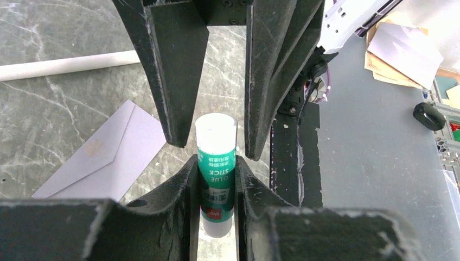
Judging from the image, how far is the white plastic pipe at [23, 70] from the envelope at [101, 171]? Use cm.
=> 22.5 centimeters
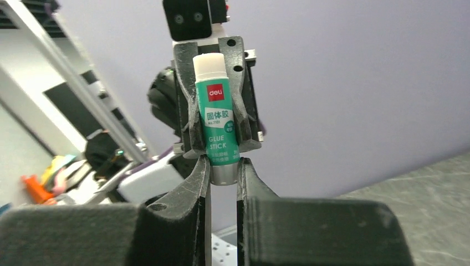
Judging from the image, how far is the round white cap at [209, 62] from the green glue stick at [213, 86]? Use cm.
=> 1.5 centimeters
